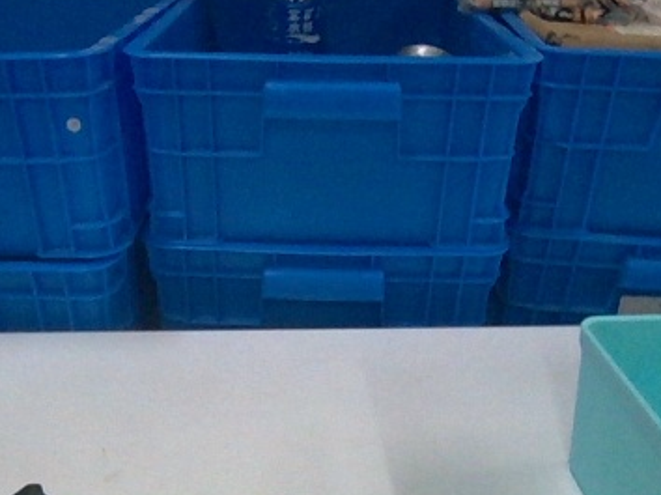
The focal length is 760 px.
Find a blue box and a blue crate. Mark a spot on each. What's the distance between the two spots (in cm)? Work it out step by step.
Blue box: pixel (650, 142), depth ≈ 61.4 cm
Blue crate: pixel (355, 146), depth ≈ 58.4 cm
Difference in the image plane ≈ 24.4 cm
Depth difference = 61.4 − 58.4 = 3.0 cm
Straight-line distance = √(difference in the image plane² + depth difference²) = √(24.4² + 3.0²) = 24.6 cm
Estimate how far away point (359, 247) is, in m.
0.628
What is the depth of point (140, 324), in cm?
67.1
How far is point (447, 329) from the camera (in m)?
0.614
